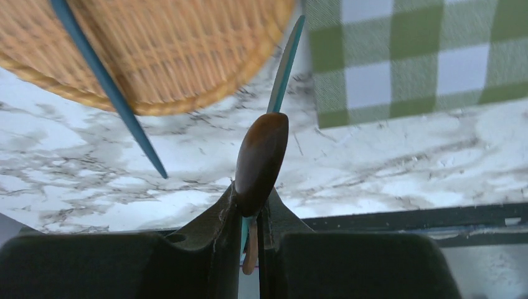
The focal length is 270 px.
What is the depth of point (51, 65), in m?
0.151
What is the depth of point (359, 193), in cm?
28.2
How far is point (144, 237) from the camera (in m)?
0.034
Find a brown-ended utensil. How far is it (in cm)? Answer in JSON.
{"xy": [261, 159], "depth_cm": 9.4}
